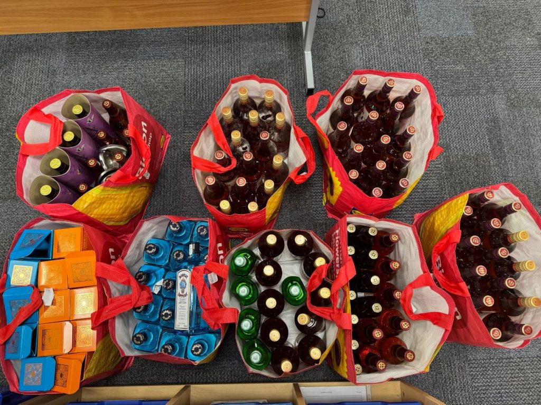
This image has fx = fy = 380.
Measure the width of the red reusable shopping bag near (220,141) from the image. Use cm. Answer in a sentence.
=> It measures about 45.1 centimeters.
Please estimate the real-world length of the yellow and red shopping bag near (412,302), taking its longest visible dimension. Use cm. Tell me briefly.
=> 39.1 centimeters end to end.
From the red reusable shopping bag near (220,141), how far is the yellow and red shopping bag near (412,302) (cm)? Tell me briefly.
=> Around 66.9 centimeters.
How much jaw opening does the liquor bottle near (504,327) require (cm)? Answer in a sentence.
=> That'd be about 7.0 centimeters.
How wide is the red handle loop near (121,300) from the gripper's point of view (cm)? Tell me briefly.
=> Around 14.5 centimeters across.
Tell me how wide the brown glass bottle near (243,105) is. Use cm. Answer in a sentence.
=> My estimate is 6.7 centimeters.
